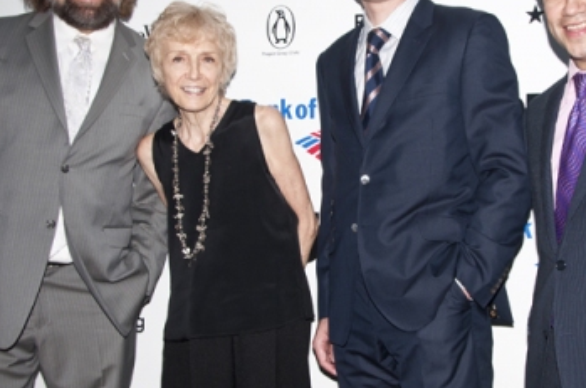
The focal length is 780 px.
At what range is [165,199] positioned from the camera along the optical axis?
2.68 m

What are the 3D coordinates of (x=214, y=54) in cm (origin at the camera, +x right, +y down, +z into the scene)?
(-25, -45, 252)

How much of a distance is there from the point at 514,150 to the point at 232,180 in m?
0.88

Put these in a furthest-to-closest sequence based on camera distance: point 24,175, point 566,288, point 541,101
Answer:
point 24,175
point 541,101
point 566,288

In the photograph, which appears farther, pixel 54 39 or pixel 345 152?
pixel 54 39

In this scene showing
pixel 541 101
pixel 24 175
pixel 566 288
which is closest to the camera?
pixel 566 288

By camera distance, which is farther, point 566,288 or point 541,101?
point 541,101

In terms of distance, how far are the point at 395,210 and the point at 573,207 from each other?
0.52 m

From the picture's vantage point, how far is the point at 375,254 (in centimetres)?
224

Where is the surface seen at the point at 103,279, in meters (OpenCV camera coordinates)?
(-0.65, 0.29, 2.73)

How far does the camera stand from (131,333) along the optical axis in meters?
2.88

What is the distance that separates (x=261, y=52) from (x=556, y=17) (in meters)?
1.46

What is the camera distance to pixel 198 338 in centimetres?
243

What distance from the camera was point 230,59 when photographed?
2.60 metres

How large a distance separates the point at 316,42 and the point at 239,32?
0.33 m

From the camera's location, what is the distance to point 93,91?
2803 millimetres

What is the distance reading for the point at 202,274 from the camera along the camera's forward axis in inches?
96.7

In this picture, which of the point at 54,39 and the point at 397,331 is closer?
the point at 397,331

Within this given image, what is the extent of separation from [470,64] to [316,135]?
1.03 metres

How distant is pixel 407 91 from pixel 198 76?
0.68 m

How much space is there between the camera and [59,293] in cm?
277

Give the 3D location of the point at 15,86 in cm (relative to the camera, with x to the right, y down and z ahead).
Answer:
(-95, -37, 275)

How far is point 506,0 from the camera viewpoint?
2.90 m
